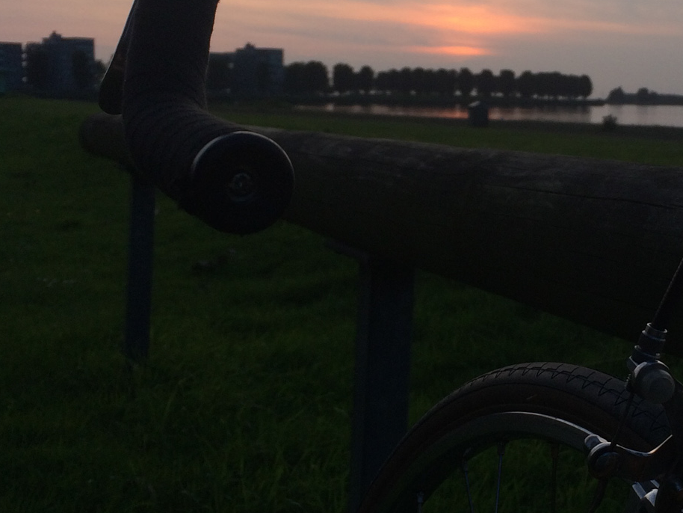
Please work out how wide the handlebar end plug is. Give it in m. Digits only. 0.029
